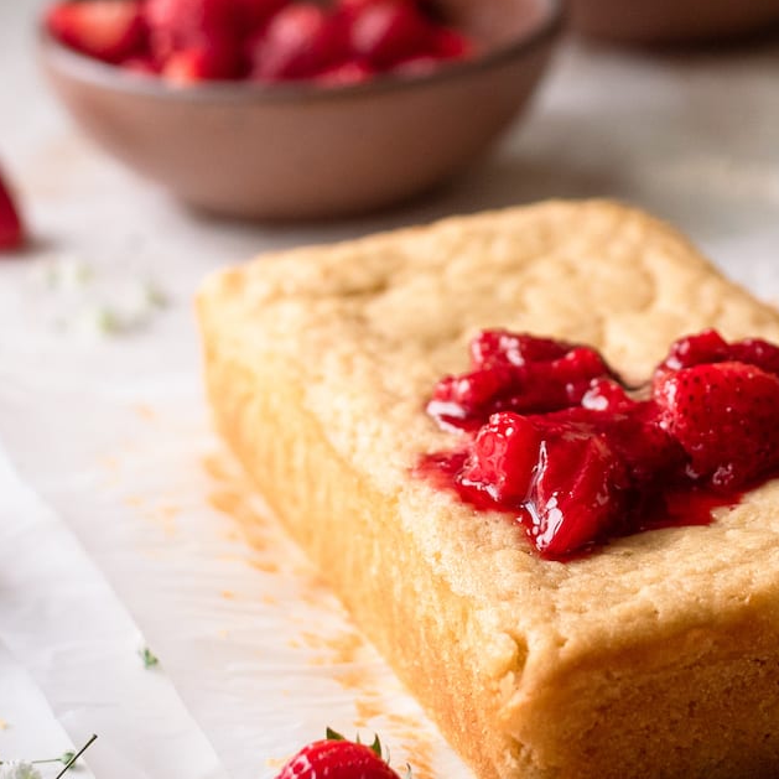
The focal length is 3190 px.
Give me the range from the camera to the whole strawberry at (728,420).
a) 0.633m
b) 4.673m
c) 2.400m
d) 1.233m
a) 0.633m

